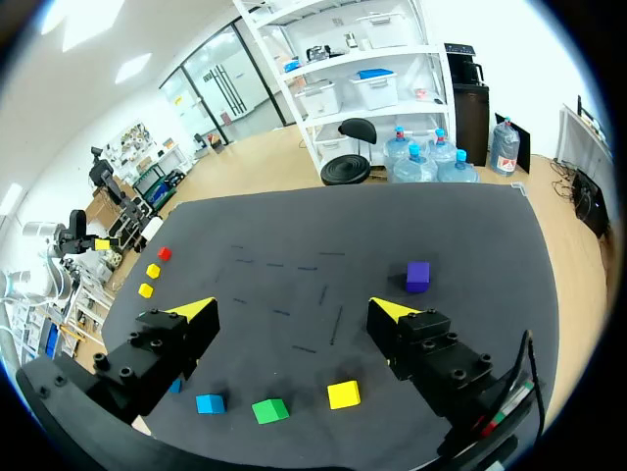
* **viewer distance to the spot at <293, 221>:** 43.5 centimetres
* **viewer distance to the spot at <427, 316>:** 6.9 centimetres
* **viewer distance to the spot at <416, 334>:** 6.0 centimetres
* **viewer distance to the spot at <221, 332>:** 30.9 centimetres
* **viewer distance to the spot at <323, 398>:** 19.0 centimetres
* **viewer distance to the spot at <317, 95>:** 120.9 centimetres
